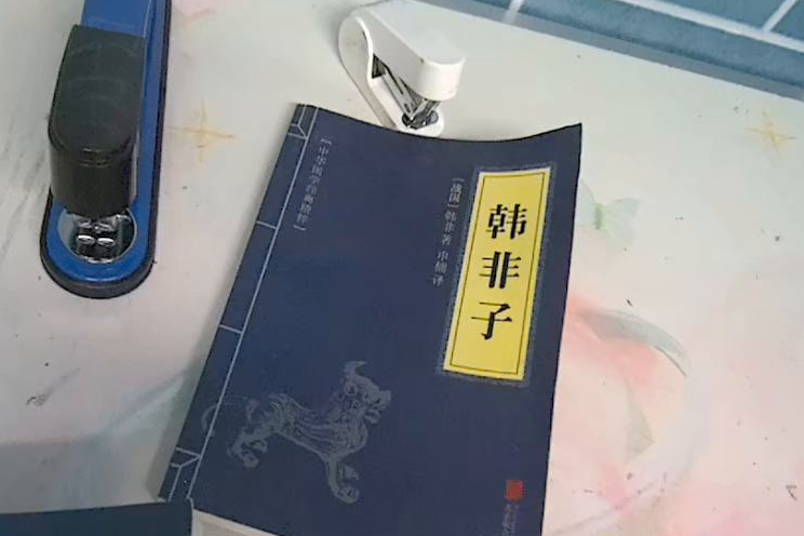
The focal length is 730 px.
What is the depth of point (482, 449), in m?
0.261
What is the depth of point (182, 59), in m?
0.329
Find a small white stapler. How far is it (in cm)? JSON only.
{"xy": [403, 65], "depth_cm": 31.8}
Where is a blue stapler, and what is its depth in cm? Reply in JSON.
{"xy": [116, 55], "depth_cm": 24.7}
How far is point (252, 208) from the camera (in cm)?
30.6
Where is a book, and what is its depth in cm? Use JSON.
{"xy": [367, 425], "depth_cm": 26.5}
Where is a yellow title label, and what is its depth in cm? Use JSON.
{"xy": [505, 236], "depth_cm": 29.5}
